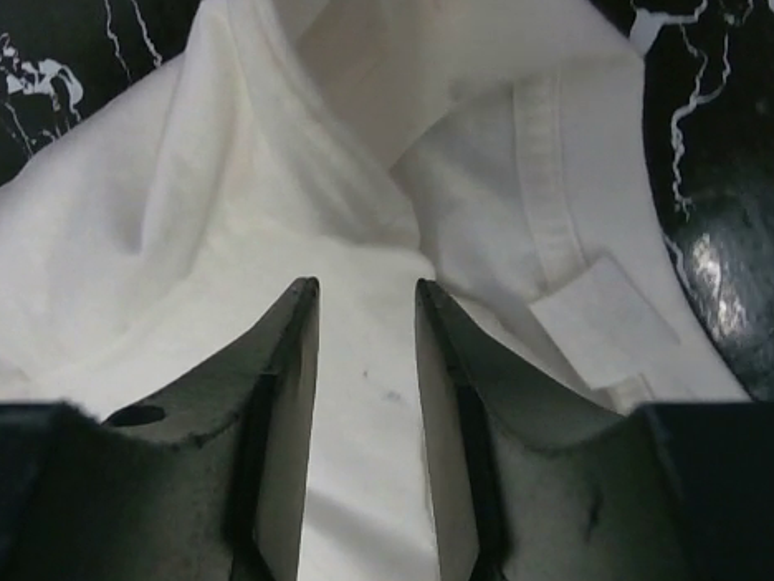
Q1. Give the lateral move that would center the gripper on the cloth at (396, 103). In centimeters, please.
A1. Right: 0.8 cm.

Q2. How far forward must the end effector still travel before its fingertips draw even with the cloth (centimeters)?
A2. About 4.3 cm.

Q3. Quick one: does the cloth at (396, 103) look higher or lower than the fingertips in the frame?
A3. Higher.

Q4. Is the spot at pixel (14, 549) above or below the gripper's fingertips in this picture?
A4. Below.

